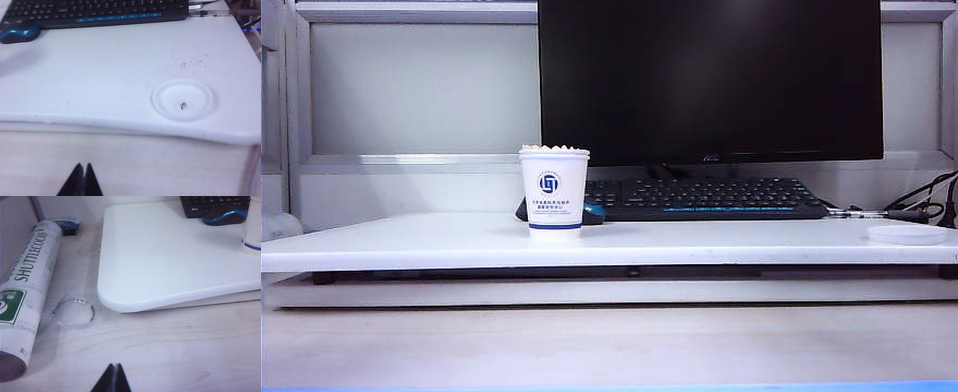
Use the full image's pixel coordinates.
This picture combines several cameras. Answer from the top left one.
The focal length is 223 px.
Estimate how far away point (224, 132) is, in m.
0.238
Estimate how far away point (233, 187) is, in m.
0.244
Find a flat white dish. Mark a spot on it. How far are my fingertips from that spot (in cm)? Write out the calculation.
Where the fingertips would meet: pixel (85, 166), depth ≈ 9.6 cm
Flat white dish: pixel (182, 99), depth ≈ 27.6 cm
Ahead = object depth − fingertip depth = 27.6 − 9.6 = 18.0 cm
Right of the fingertips ≈ 10.3 cm
Down from the fingertips ≈ -1.2 cm
Straight-line distance = √(ahead² + right² + down²) = √(18.0² + 10.3² + (-1.2)²) = 20.8 cm
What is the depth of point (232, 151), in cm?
27.5
